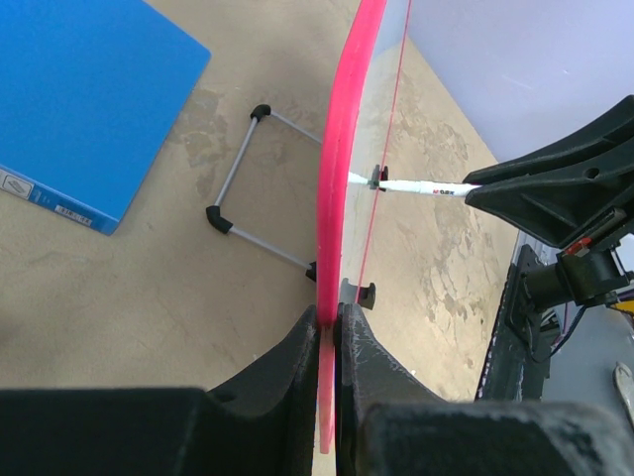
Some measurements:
**Tell me how far into the scene the point at column 42, row 89 sits, measured from the camera. Tell me briefly.**
Looks like 30 cm.

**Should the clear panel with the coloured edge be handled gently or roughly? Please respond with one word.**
Gently

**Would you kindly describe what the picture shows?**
A dark gripper in the foreground holds a clear panel with a pink edge, while a second black gripper grasps a thin white marker-like object above a brown surface with a blue box-like object and a frame of grey rods with black corners.

**depth from camera for the surface at column 435, row 112
Tell me briefly.**
That's 70 cm.

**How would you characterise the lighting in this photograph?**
Bright and fairly even

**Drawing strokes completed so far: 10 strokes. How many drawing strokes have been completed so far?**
10 strokes

**How far back from the lens is the surface at column 225, row 99? Tell me briefly.**
42 cm, roughly.

